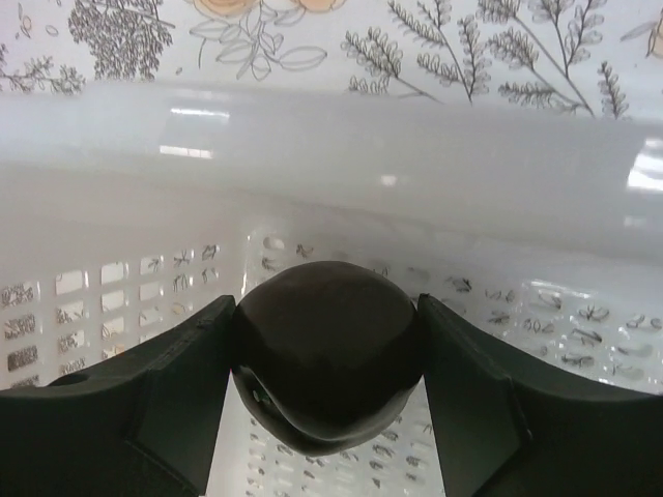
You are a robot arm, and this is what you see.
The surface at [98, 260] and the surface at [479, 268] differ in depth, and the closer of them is the surface at [98, 260].
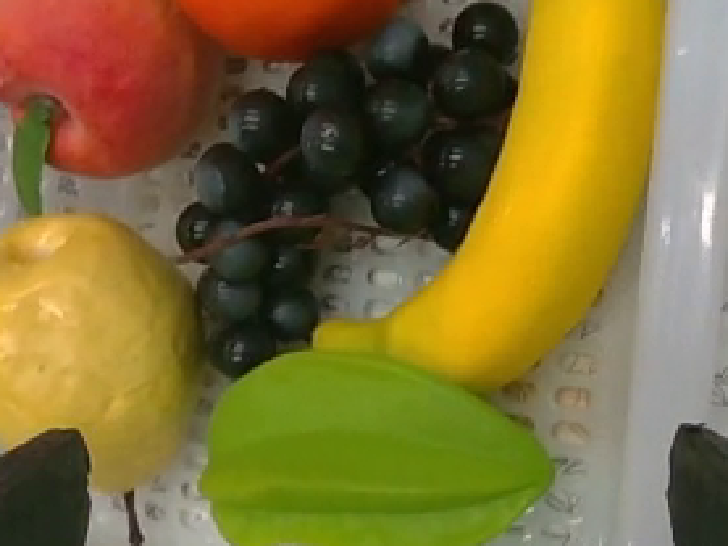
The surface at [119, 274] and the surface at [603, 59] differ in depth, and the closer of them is the surface at [603, 59].
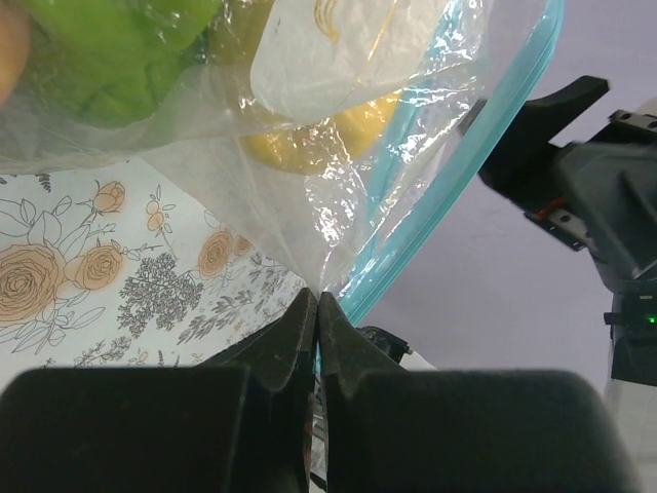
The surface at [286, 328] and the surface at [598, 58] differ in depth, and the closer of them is the surface at [286, 328].
